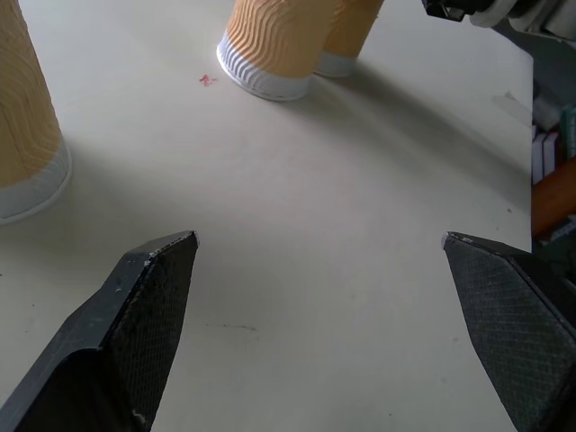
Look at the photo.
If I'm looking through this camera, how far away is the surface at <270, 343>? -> Approx. 6.2 inches
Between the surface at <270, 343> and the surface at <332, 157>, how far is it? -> Approx. 5.5 inches
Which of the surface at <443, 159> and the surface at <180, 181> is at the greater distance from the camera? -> The surface at <443, 159>
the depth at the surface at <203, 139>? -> Approx. 8.4 inches
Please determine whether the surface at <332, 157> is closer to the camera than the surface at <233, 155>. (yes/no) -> No
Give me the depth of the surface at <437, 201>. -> Approx. 10.4 inches
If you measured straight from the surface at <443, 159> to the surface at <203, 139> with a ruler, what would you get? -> Approx. 8.0 inches
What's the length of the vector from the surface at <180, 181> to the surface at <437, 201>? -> Approx. 7.3 inches
